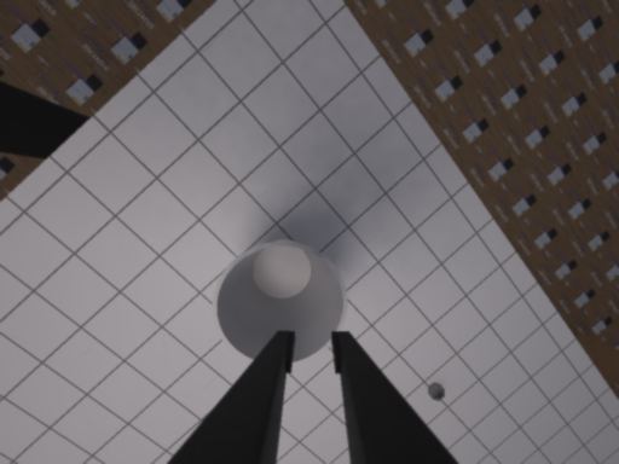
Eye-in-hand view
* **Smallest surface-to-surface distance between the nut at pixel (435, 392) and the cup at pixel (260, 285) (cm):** 19
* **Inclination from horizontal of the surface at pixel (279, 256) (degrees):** 0
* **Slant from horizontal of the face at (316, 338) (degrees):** 80
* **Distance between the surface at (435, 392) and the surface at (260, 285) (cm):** 24
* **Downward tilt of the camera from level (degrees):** 79
